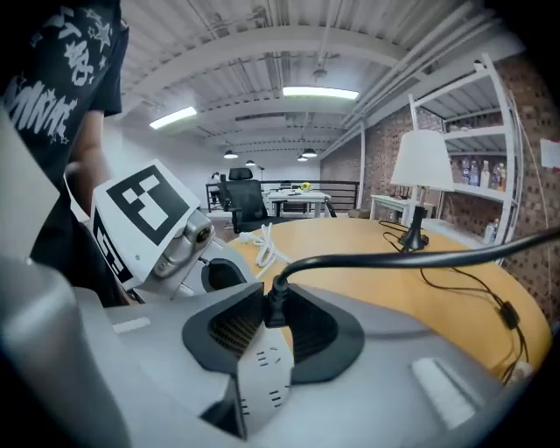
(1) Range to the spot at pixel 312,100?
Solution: 211 centimeters
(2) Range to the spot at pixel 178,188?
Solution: 10 centimeters
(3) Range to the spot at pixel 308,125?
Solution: 332 centimeters
